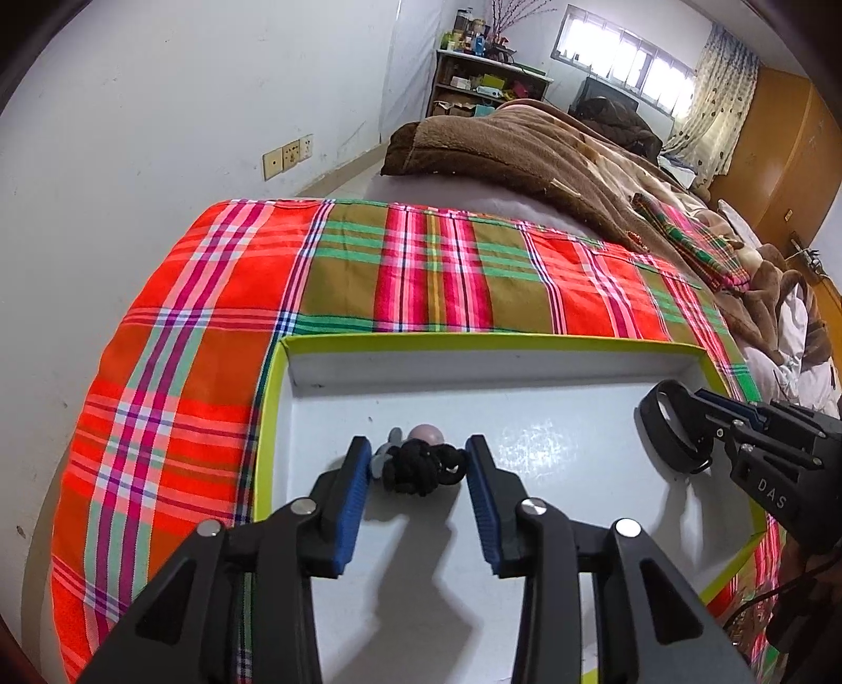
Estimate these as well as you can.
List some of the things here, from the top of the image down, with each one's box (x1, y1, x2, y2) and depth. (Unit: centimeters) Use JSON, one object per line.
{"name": "brown blanket", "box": [382, 100, 830, 364], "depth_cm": 35.4}
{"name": "wall socket", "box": [299, 134, 313, 161], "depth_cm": 88.1}
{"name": "wall socket", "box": [282, 140, 300, 172], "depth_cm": 83.6}
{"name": "plaid tablecloth", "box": [52, 200, 758, 680], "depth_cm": 11.3}

